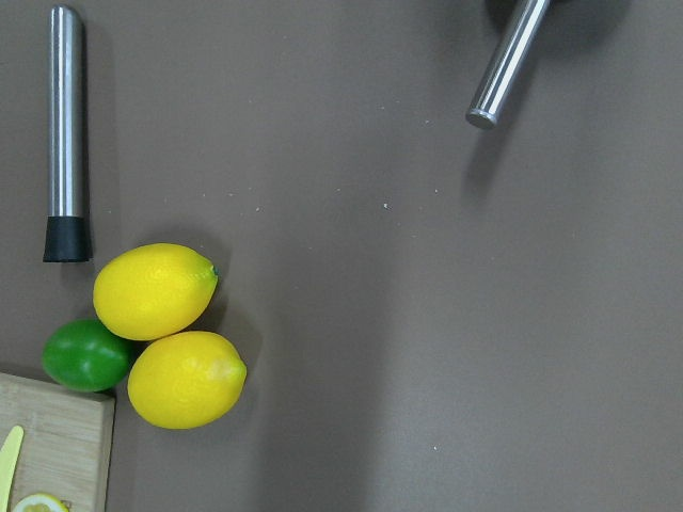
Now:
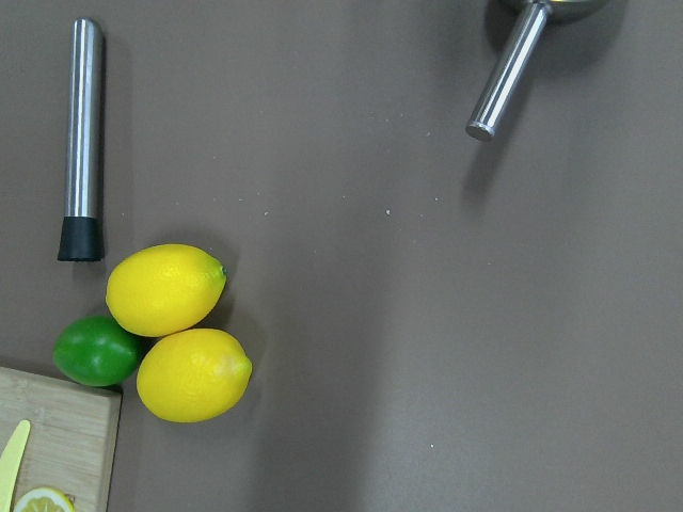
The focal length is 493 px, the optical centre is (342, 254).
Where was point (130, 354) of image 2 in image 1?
[121, 358]
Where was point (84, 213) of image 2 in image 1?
[69, 213]
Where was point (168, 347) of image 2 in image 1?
[159, 352]
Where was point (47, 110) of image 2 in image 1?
[28, 104]
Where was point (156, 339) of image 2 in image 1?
[147, 343]
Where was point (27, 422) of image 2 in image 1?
[20, 428]
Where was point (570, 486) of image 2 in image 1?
[579, 488]
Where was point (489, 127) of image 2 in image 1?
[490, 115]
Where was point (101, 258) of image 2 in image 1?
[90, 258]
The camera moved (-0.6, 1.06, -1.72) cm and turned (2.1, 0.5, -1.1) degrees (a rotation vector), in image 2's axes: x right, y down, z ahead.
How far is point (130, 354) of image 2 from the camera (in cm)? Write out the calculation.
Match in image 1: (121, 358)
Lens distortion: small
Without the rotation = (121, 358) rotated by (-2.1, -0.5, 1.1) degrees = (112, 373)
Disparity in y = 373 - 354 = 19 px
Pixels from centre = 373 - 254 = 119 px
Depth = (focal length * move down - pixels from centre * move ahead) / disparity = (493 * 1.06 - 119 * (-1.72)) / 19 = (522.58 - (-204.68)) / 19 = 727.26 / 19 = 38.3 cm
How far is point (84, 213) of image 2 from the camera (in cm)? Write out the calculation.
Match in image 1: (69, 213)
Lens distortion: small
Without the rotation = (69, 213) rotated by (-2.1, -0.5, 1.1) degrees = (65, 226)
Disparity in x = 65 - 84 = -19 px
Pixels from centre = 65 - 342 = -277 px
Depth = (focal length * move right - pixels from centre * move ahead) / disparity = (493 * (-0.6) - (-277) * (-1.72)) / (-19) = (-295.8 - 476.44) / (-19) = -772.24 / (-19) = 40.6 cm
